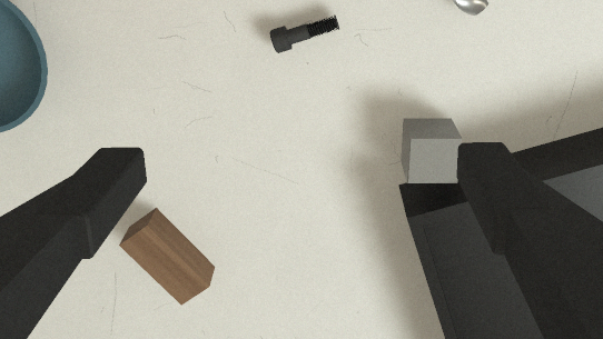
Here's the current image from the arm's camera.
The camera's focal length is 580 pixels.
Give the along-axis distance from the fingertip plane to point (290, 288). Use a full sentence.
The approach-axis offset between the TCP and point (290, 288) is 18.3 centimetres.
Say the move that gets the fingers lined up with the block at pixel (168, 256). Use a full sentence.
Pointing the fingers straight at the block at pixel (168, 256) calls for a shift of 8.5 centimetres left and 12.7 centimetres down.
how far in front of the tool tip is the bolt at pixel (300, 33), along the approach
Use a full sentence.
To be level with the bolt at pixel (300, 33), the gripper must still advance 16.2 centimetres.
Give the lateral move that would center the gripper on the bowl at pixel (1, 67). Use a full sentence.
Laterally, the bowl at pixel (1, 67) lies away from the gripper tips by 16.6 centimetres left.
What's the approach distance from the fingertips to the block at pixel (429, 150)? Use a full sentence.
The gripper's remaining advance to be level with the block at pixel (429, 150) is 15.1 centimetres.
